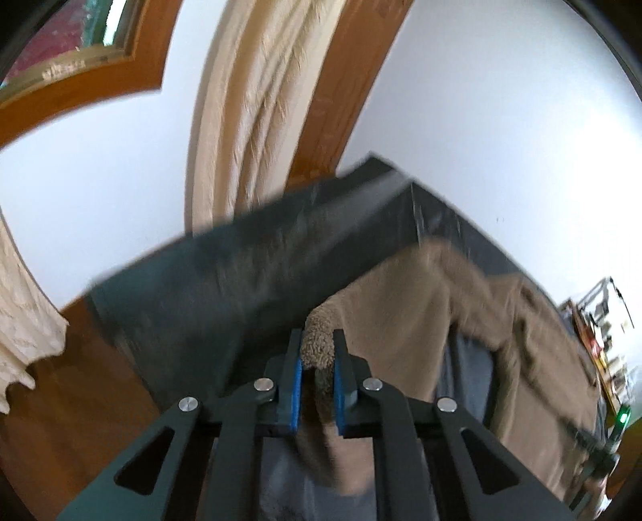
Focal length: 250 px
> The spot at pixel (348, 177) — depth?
47 cm
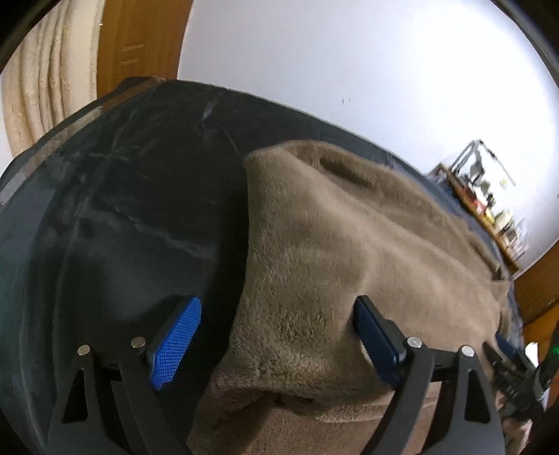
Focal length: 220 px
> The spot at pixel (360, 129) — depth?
140 cm
